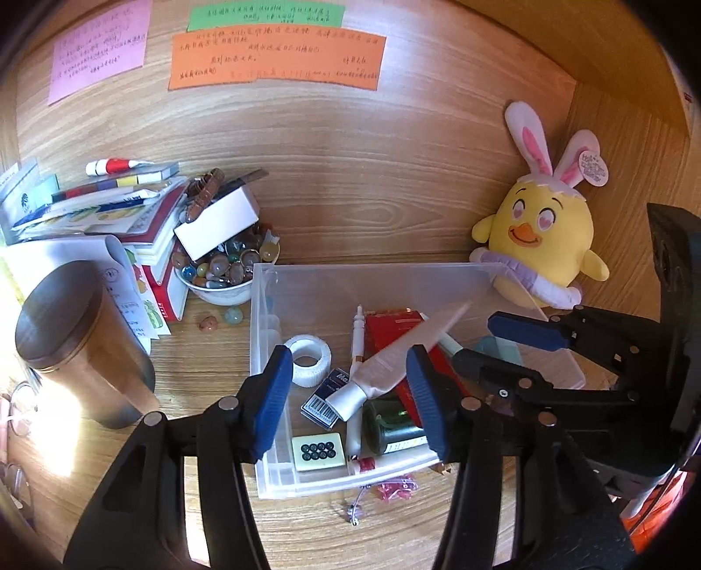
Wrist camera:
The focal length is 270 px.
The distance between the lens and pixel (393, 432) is 15.2 cm.
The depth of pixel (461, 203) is 34.6 cm.
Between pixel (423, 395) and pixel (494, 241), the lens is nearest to pixel (423, 395).
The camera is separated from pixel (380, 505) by 14.5 cm.
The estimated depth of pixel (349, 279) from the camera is 22.5 cm.
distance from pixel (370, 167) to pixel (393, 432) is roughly 26.2 cm
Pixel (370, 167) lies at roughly 28.3 cm from the camera.
